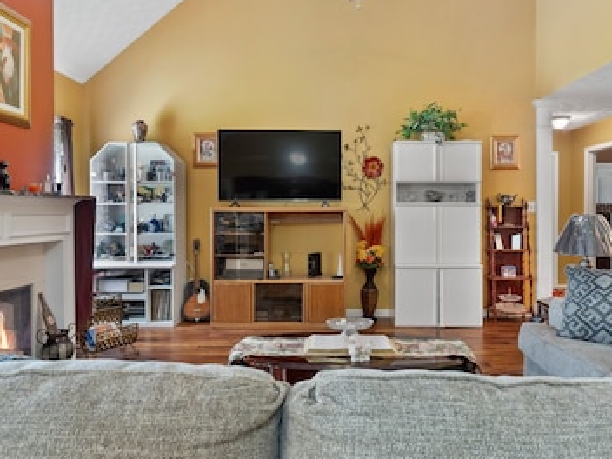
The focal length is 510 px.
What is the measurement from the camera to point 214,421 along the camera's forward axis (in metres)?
0.69

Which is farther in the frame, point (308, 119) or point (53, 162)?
point (308, 119)

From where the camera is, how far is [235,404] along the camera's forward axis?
0.72 meters

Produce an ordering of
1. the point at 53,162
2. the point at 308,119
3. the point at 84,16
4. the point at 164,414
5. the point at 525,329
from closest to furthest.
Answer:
the point at 164,414
the point at 525,329
the point at 53,162
the point at 84,16
the point at 308,119

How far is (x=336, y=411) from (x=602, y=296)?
2.29 m

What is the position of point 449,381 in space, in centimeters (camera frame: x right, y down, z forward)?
(21, 22, 73)

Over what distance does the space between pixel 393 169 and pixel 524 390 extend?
4.25 m

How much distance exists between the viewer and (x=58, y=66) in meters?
4.80

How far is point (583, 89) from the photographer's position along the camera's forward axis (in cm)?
428

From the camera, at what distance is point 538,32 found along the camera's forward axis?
4895 mm

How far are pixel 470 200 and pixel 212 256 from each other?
2.58 metres

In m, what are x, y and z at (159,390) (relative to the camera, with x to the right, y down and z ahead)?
(-0.20, 0.22, 0.72)

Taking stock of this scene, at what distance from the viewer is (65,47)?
4.62 m

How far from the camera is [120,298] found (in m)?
4.95

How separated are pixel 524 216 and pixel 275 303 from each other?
2646mm

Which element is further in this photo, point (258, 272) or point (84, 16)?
point (258, 272)

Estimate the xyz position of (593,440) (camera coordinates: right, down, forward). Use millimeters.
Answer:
(371, 271, 636)

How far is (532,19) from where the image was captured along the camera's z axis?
4.96 metres

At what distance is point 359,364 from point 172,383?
70.7 inches

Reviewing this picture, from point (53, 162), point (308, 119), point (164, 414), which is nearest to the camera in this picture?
point (164, 414)

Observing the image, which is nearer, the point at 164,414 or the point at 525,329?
the point at 164,414

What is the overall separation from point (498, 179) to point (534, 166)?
1.27 feet

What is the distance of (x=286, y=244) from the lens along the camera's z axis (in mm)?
5259
